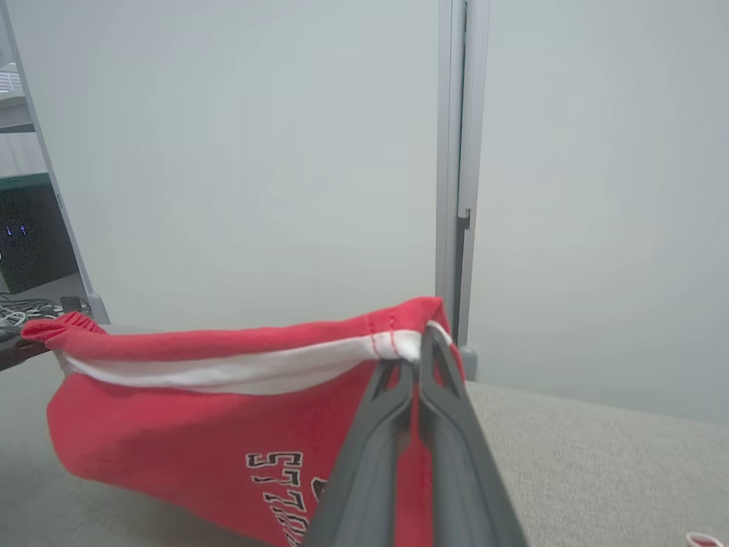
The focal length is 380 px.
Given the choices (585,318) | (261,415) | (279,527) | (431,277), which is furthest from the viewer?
(431,277)

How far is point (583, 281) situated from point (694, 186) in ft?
0.65

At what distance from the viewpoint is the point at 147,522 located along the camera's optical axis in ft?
0.81

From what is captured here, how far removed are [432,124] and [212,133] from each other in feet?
1.46

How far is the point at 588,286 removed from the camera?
58.1 centimetres

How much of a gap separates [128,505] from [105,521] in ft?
0.05

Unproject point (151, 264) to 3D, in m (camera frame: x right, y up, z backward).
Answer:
(-0.526, 0.019, -1.003)

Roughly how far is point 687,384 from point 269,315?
82.9cm

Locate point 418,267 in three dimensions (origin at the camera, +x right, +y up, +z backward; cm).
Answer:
(9.9, 1.0, -70.4)

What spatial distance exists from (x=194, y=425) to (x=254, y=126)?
2.296 ft

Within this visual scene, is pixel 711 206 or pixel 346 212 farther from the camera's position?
pixel 346 212

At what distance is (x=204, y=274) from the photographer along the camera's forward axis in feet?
3.08

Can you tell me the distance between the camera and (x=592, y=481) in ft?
0.83

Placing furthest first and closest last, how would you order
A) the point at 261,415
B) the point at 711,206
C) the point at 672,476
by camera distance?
1. the point at 711,206
2. the point at 672,476
3. the point at 261,415

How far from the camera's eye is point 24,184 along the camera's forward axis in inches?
77.31

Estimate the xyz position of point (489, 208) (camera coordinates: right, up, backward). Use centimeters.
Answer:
(20.4, 10.7, -61.6)

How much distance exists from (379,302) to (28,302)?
184.1 cm

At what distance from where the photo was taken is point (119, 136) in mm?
907

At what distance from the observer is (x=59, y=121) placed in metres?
0.97

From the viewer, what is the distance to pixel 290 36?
0.67 meters

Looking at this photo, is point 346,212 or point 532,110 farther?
point 346,212

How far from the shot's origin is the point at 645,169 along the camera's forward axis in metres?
0.50

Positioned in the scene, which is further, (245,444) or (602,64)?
(602,64)
